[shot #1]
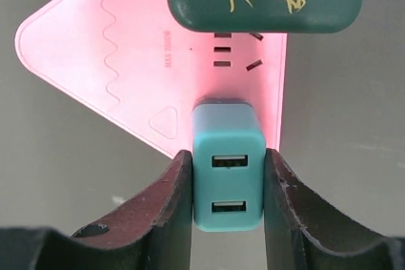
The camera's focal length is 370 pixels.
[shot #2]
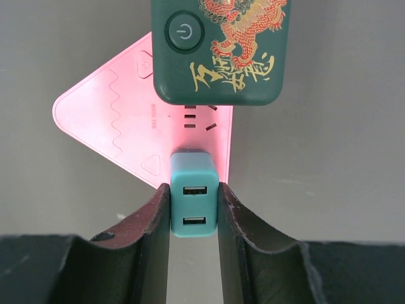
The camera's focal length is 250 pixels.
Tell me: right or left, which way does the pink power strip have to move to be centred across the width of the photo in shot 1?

right

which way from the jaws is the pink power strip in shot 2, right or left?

left

